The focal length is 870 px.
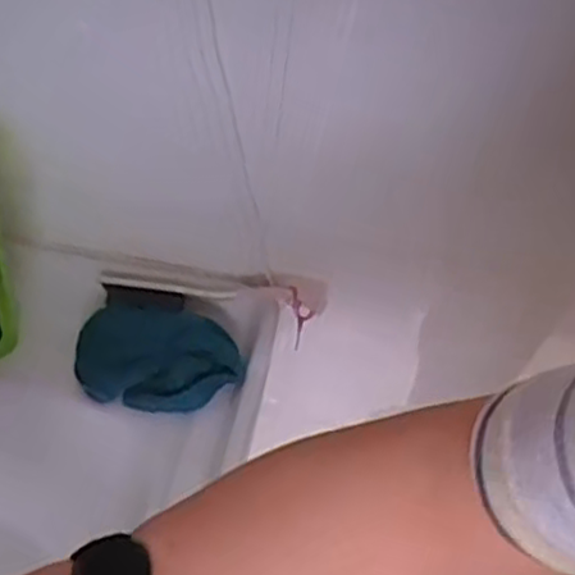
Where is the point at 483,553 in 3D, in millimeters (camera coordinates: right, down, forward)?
(78, 106, 350)

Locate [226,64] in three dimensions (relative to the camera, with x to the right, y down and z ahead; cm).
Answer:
(-4.9, -17.4, 68.5)

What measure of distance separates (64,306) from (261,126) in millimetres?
250

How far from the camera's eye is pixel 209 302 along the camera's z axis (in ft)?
2.661

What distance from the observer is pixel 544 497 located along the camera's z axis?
303 millimetres

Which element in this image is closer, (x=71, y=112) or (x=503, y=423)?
(x=503, y=423)

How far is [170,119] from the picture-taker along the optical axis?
769mm

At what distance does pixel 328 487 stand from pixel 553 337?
0.797 meters

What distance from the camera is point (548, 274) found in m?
0.954

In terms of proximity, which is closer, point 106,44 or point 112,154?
point 106,44

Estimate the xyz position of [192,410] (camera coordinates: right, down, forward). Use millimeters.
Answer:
(-82, 107, 747)

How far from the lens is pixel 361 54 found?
1.840ft

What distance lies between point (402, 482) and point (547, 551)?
60 millimetres

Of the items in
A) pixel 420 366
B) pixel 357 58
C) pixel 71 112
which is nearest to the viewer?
pixel 357 58

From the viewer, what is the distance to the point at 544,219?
2.761ft

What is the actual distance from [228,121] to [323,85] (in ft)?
0.376

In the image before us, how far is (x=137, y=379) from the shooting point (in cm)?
76.3

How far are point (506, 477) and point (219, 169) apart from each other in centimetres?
51.4

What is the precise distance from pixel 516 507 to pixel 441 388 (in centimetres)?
85.3

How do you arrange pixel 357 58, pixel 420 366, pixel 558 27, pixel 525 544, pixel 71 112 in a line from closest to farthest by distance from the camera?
pixel 525 544 → pixel 558 27 → pixel 357 58 → pixel 71 112 → pixel 420 366

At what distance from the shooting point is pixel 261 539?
0.326 m

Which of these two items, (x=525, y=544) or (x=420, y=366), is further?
(x=420, y=366)

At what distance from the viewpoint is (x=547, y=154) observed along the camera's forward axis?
720 mm
